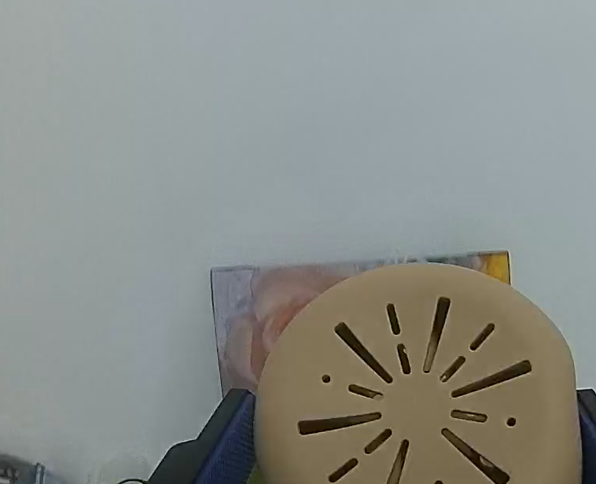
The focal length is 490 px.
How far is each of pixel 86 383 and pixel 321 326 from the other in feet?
1.479

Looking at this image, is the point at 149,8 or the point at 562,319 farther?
the point at 562,319

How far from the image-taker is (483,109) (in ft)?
1.498

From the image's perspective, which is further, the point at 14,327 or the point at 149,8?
the point at 14,327

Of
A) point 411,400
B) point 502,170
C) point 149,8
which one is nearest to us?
point 411,400

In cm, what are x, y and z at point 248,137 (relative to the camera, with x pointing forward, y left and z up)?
(45.3, 4.9, 9.9)

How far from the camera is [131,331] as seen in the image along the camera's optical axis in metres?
0.472

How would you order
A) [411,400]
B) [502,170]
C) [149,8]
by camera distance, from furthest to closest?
[502,170]
[149,8]
[411,400]

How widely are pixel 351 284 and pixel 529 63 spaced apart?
17.64 inches

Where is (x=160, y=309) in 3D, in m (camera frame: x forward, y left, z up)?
(0.471, 0.140, -0.065)

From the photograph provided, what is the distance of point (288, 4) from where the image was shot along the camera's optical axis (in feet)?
1.434

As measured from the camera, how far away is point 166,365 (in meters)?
0.478

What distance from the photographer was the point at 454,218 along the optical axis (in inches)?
18.54

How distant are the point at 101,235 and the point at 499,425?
0.442 meters

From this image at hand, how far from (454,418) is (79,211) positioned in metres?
0.447

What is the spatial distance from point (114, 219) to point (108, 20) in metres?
0.201

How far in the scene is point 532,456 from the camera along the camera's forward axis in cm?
8.5

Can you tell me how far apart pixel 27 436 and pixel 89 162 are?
0.325 m

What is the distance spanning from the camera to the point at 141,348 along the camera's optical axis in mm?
475

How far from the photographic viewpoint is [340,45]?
444 millimetres

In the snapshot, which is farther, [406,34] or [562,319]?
[562,319]

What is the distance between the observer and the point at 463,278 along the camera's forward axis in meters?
0.116

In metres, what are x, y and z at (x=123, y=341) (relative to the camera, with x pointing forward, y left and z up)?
(0.473, 0.184, -0.098)
